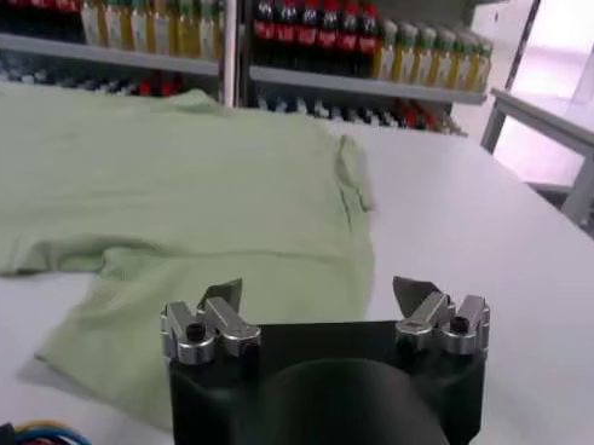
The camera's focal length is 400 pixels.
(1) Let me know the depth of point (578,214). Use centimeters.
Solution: Its depth is about 98.4 cm.
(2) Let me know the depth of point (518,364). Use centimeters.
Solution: Its depth is about 31.7 cm.
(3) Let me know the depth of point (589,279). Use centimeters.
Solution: Its depth is about 42.0 cm.
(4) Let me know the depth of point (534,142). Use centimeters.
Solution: Its depth is about 230.6 cm.
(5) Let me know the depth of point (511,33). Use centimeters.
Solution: Its depth is about 145.8 cm.
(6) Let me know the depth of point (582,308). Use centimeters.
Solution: Its depth is about 38.0 cm.
